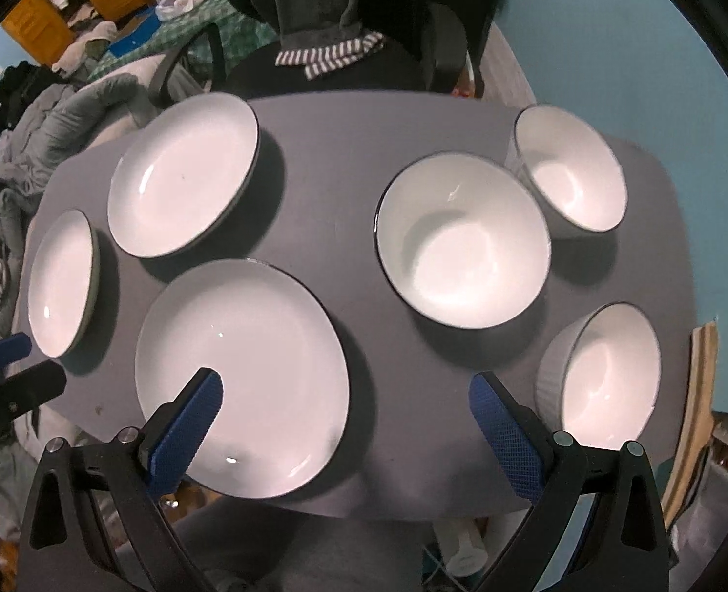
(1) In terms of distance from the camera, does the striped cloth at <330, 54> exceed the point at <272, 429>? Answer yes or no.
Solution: yes
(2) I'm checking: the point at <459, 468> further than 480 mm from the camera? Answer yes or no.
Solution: no
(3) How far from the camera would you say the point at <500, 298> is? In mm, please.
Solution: 184 mm
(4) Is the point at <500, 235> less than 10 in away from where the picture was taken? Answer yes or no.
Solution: yes
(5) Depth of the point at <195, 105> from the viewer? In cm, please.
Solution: 21.9 cm
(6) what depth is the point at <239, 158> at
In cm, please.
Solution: 22.2 cm
